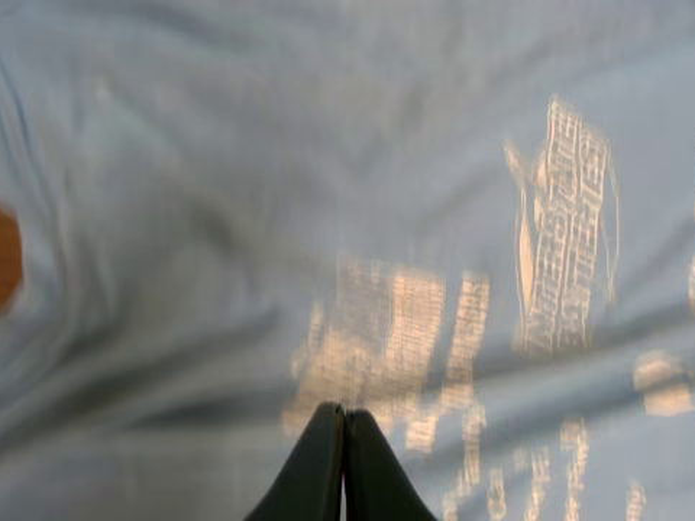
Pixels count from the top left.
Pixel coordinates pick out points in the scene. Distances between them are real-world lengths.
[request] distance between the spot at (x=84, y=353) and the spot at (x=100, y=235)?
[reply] Approx. 4.5 cm.
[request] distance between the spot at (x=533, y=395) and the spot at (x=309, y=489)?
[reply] Approx. 17.8 cm.
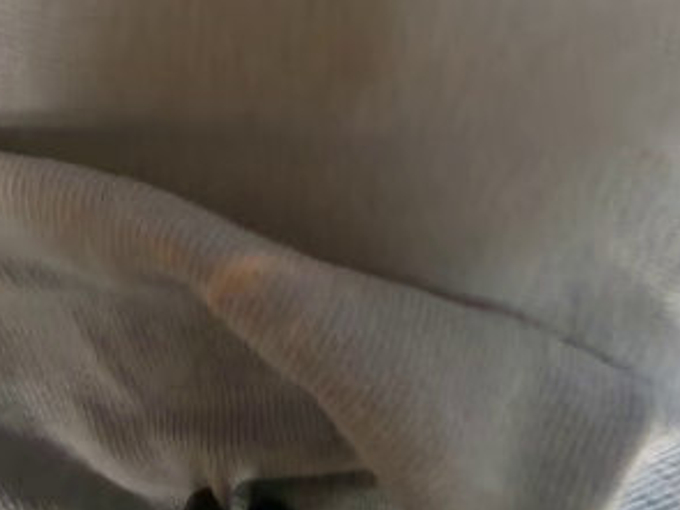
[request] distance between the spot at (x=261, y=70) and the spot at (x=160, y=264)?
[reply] Approx. 2.3 cm.
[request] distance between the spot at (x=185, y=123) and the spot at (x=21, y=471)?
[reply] Approx. 5.0 cm.
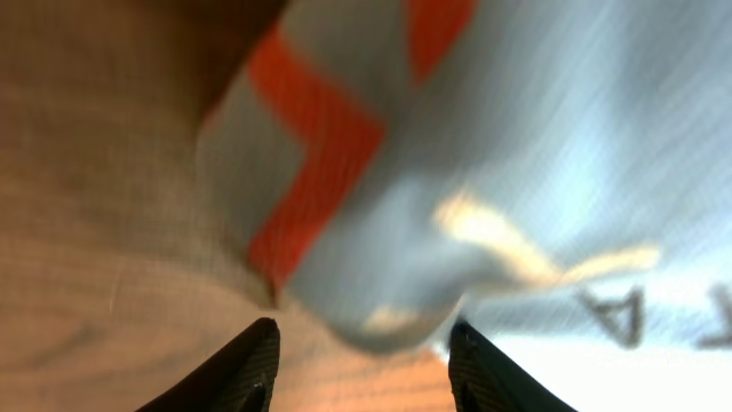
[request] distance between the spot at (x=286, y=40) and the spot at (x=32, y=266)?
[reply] Approx. 8.0 cm.
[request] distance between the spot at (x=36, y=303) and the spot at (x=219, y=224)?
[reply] Approx. 5.4 cm.
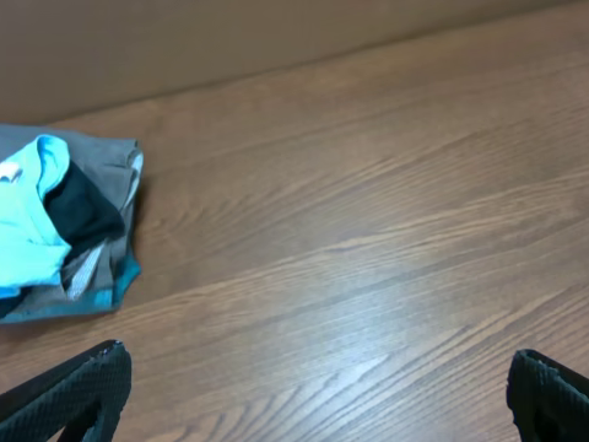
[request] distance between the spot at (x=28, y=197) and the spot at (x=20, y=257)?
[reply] Approx. 6.7 cm.
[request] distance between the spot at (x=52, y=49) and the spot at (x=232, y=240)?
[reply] Approx. 37.8 cm.
